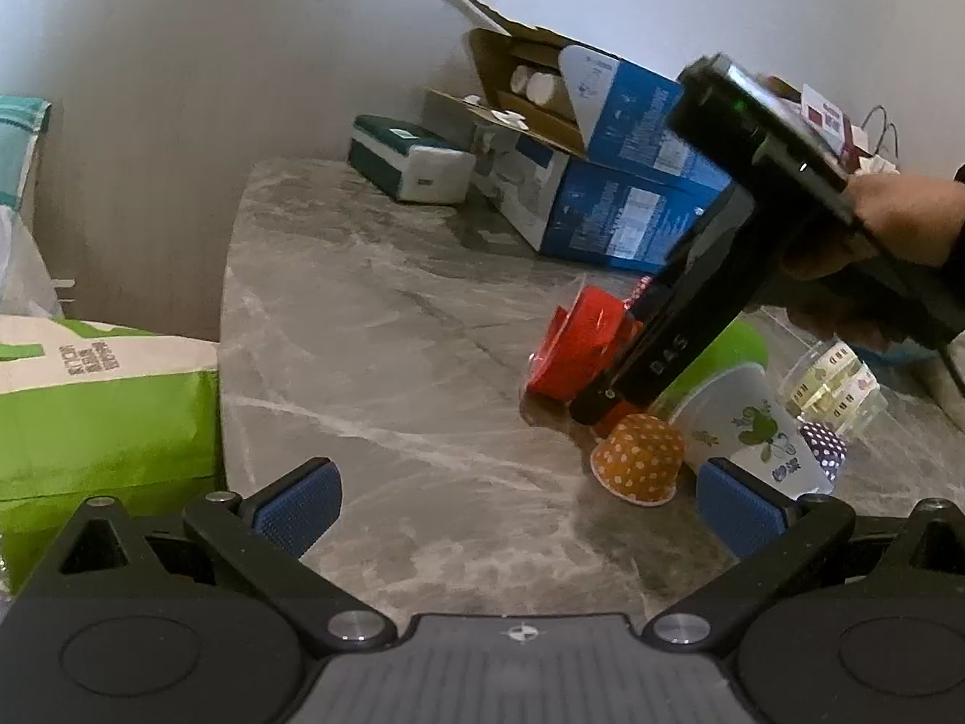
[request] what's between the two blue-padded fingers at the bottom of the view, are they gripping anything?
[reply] nothing, they're open and empty
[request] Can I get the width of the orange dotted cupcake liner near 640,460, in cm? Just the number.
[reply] 4.5
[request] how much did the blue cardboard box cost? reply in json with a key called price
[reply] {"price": "can't tell from the photo"}
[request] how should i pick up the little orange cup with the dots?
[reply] grip it lightly by the sides so its thin wall doesn't get crushed.
